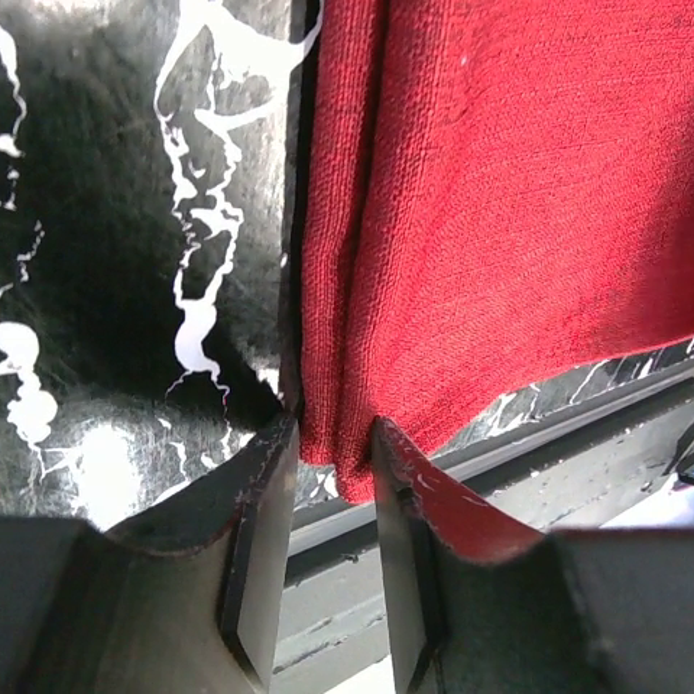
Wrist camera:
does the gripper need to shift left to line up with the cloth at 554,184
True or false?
False
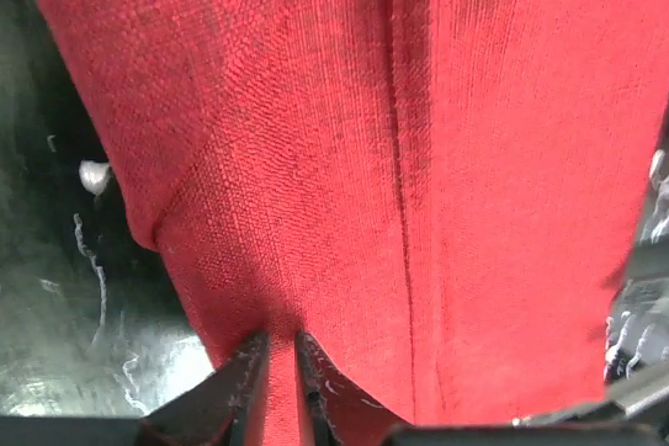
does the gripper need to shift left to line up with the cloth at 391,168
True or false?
False
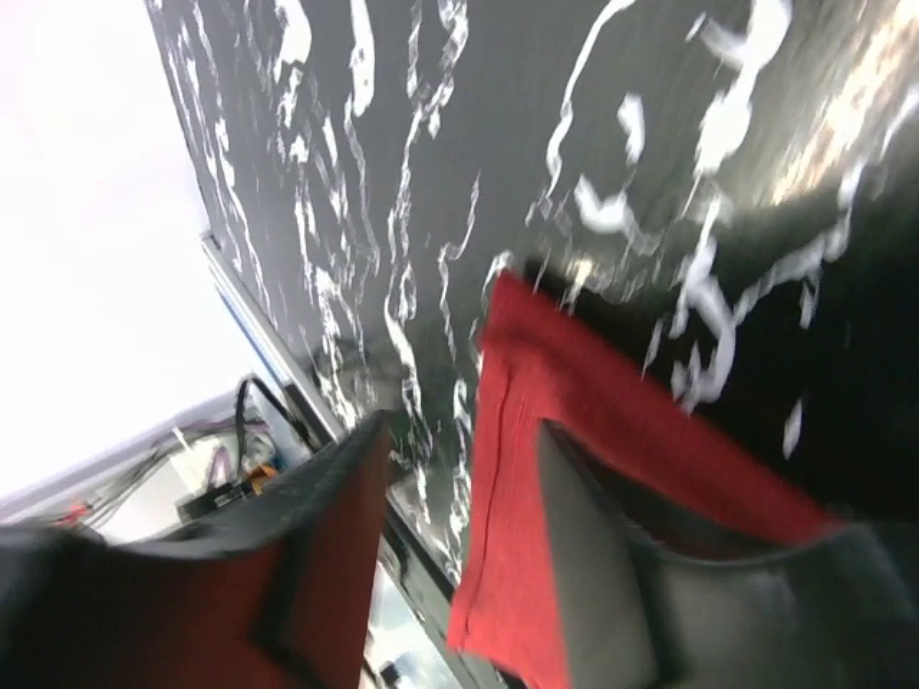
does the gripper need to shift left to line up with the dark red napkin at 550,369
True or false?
False
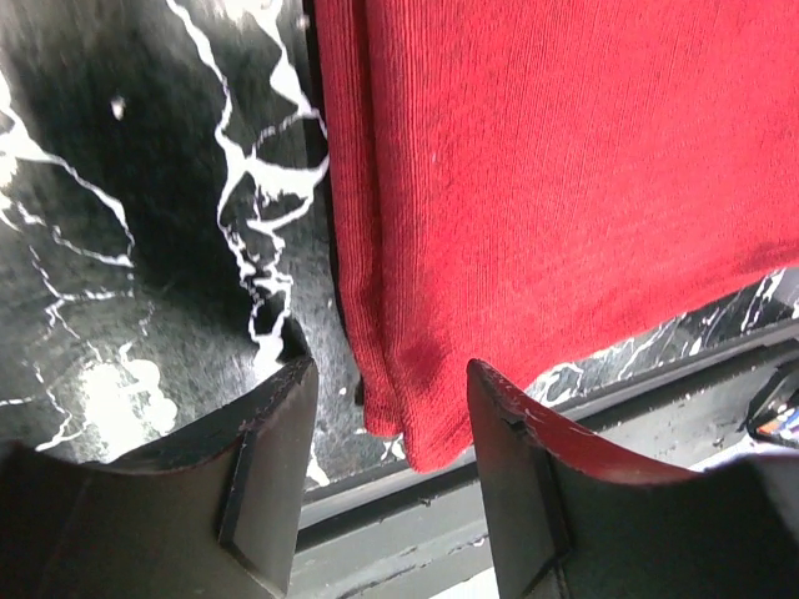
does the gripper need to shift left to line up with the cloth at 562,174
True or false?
False
